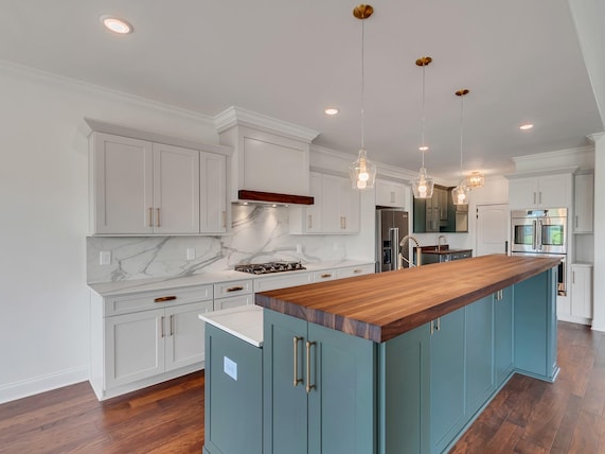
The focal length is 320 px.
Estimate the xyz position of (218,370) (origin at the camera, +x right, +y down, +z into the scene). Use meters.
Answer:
(-0.47, 0.80, 1.82)

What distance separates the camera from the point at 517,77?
2.52m

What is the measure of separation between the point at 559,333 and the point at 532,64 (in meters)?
3.53

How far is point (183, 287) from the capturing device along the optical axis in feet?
9.50

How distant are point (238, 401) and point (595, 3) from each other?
3095 millimetres

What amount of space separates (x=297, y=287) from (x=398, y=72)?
6.17 feet

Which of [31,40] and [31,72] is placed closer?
[31,40]

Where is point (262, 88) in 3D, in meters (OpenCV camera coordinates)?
(-0.35, -1.20, 2.82)

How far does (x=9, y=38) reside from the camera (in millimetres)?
2212

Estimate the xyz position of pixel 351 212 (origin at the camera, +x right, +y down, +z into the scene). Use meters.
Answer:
(0.74, -0.22, 4.83)

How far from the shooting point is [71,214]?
112 inches

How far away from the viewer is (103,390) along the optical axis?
2557 mm

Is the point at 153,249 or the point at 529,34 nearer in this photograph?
the point at 529,34

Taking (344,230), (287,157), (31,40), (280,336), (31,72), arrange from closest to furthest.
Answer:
(280,336), (31,40), (31,72), (287,157), (344,230)

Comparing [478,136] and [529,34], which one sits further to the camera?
[478,136]

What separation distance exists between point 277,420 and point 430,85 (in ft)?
8.77

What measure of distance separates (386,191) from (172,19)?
13.4ft

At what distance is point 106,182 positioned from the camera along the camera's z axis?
107 inches

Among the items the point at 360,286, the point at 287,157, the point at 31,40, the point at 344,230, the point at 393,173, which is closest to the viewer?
the point at 360,286

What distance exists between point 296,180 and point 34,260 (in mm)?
2568

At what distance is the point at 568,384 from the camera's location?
108 inches

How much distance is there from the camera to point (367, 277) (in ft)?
6.69

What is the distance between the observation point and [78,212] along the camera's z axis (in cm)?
288
